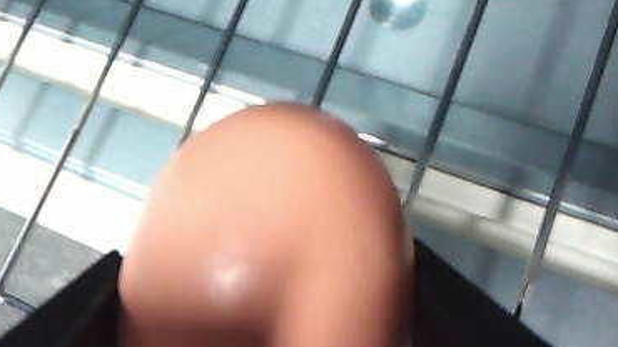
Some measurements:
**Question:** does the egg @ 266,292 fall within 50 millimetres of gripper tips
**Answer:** yes

